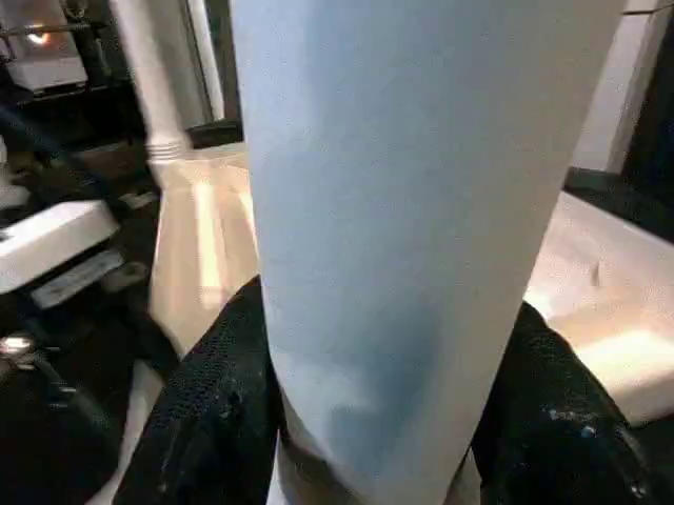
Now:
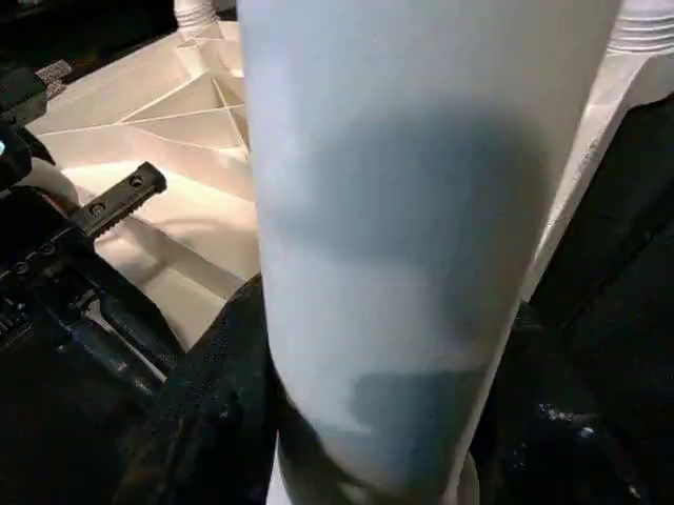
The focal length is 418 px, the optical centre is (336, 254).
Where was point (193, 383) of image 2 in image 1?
on the gripper
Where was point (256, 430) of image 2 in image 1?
on the gripper
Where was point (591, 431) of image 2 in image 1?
on the gripper
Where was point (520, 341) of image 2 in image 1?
on the gripper
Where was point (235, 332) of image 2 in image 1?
on the gripper
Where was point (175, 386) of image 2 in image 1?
on the gripper
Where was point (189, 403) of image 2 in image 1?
on the gripper
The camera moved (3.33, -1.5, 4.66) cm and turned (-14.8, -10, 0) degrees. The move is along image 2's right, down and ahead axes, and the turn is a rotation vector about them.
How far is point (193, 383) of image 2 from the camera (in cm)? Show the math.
Same point in image 1: it moves with the camera, so can't triangulate
Estimated depth ≈ 6.8 cm
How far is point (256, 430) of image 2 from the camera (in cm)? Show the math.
Same point in image 1: it moves with the camera, so can't triangulate
Estimated depth ≈ 7.1 cm
